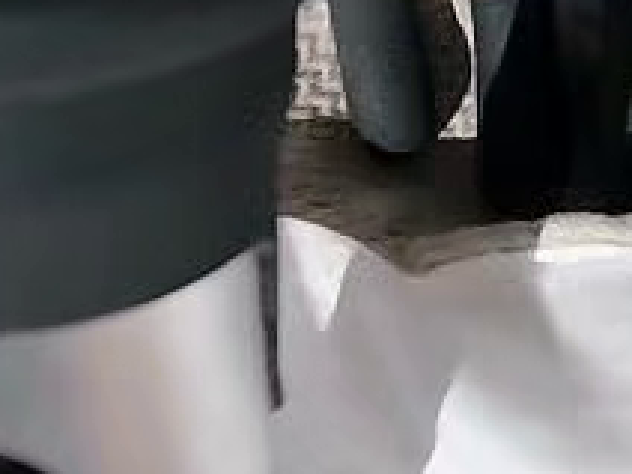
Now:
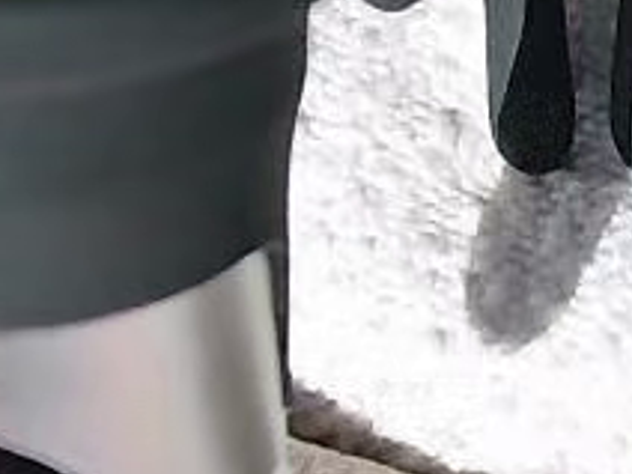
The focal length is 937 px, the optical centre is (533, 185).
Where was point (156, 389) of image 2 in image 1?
on the gripper
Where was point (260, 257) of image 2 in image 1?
on the gripper
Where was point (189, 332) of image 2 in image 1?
on the gripper
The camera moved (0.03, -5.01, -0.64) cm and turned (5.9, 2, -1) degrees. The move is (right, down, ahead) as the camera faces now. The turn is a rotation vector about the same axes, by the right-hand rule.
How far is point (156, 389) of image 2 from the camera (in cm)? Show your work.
In image 1: it moves with the camera, so can't triangulate
Depth ≈ 6.7 cm
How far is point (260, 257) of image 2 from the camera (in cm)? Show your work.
In image 1: it moves with the camera, so can't triangulate
Depth ≈ 6.8 cm
